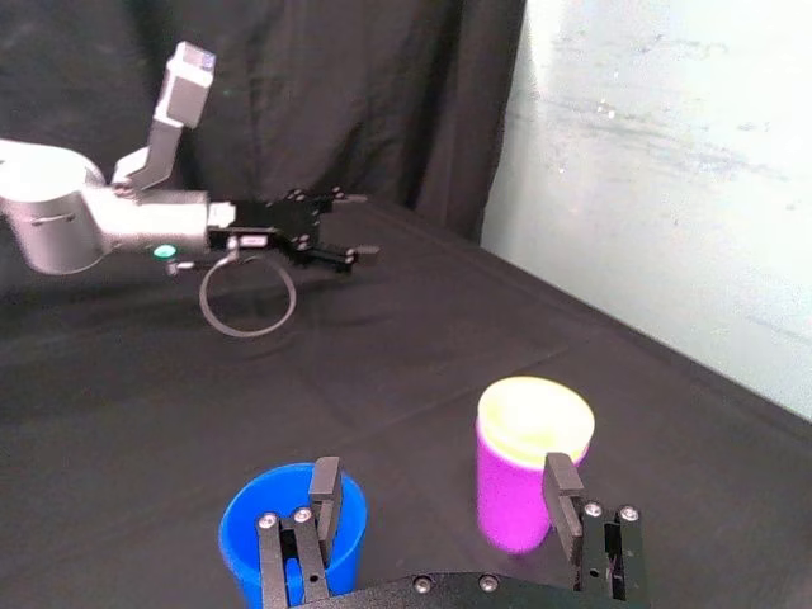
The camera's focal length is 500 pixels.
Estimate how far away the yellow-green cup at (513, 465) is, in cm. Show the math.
Real span ≈ 10.6 cm
Endpoints: (482, 534), (553, 382)
Span in pixels = √((553 - 482)² + (534 - 382)²) = 168 px
Distance = focal length × real span / span in pixels = 500 × 10.6 / 168 = 31.5 cm
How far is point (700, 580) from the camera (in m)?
0.295
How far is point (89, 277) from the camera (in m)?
0.606
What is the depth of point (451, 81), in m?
0.884
